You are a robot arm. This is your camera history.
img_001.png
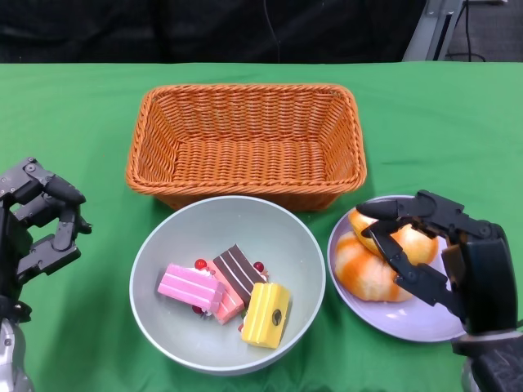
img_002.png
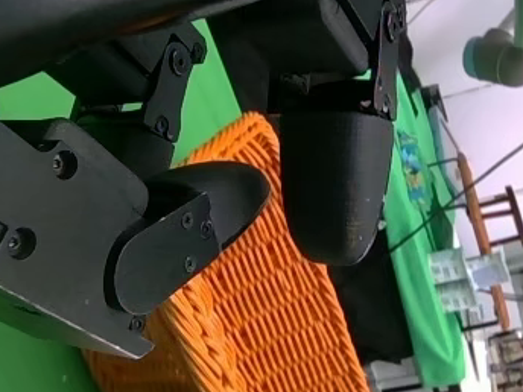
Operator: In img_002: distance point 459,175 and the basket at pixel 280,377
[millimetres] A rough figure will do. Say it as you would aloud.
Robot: Nine hundred thirty-seven millimetres
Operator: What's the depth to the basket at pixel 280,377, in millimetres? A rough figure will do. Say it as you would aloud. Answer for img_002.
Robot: Four hundred fifty-three millimetres
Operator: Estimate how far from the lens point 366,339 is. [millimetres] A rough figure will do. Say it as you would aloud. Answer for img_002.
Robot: Nine hundred ninety-four millimetres
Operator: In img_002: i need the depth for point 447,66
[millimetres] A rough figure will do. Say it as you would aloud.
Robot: One thousand eight hundred sixty-six millimetres
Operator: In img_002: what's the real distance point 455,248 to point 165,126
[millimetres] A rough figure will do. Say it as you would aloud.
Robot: One thousand two millimetres
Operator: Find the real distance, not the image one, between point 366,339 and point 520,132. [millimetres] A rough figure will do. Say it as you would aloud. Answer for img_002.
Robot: One thousand two hundred seventy-six millimetres
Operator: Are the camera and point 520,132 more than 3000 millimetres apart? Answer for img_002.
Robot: No
